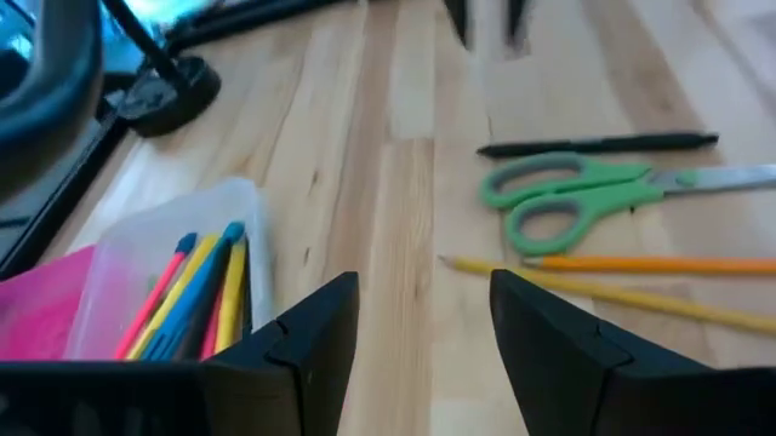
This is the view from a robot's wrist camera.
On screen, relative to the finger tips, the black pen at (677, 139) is higher.
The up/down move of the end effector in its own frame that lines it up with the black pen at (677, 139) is 2.1 cm up.
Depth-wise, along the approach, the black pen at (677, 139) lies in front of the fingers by 14.9 cm.
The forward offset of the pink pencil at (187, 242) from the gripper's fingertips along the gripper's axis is 19.4 cm.
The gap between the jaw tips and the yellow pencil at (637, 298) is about 14.9 cm.
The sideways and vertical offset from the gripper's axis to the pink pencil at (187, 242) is 17.5 cm to the left and 6.8 cm down.
